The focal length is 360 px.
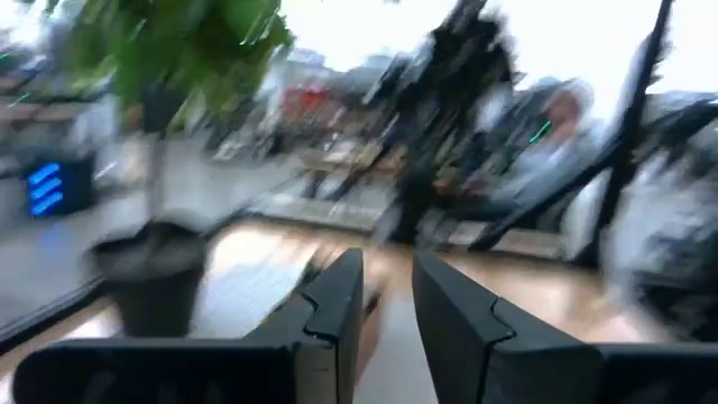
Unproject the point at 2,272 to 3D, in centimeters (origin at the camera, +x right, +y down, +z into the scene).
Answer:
(-203.1, 38.0, 203.5)

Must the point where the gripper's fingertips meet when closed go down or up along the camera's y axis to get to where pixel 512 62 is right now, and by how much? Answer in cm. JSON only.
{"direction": "up", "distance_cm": 21.2}

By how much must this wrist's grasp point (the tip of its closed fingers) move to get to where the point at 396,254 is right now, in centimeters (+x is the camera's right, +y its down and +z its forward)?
(5.2, 6.9, 54.2)

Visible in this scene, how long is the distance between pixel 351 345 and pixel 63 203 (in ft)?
12.68

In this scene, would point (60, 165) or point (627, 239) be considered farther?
point (60, 165)

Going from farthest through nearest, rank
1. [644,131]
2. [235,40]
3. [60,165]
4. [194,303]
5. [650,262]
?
1. [60,165]
2. [650,262]
3. [644,131]
4. [194,303]
5. [235,40]

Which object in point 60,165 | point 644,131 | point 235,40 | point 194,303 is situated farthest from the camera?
point 60,165

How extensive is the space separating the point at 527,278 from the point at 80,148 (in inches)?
148.63

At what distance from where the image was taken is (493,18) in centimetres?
48.9

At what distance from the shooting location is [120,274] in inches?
13.32

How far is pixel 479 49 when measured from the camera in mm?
487

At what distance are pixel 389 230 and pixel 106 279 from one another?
0.51 meters

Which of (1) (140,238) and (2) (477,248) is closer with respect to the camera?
(1) (140,238)

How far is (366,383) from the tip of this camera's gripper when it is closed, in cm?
27.9

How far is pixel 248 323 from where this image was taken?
413mm

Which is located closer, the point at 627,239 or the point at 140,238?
the point at 140,238

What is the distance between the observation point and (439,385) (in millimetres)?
83

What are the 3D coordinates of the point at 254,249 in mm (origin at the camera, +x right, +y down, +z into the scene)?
(-180, 75, 606)

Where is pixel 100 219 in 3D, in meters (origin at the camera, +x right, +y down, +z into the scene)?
(-2.120, 0.118, 2.915)

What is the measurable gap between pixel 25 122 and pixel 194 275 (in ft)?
12.02

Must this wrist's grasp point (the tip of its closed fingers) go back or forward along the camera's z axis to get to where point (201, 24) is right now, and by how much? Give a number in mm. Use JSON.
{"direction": "forward", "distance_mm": 190}

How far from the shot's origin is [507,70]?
492 mm

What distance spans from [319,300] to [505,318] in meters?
0.04

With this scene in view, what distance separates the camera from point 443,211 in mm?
749

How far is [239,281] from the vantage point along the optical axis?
0.50 metres

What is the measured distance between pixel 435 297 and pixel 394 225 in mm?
673

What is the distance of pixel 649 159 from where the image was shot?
0.64 metres
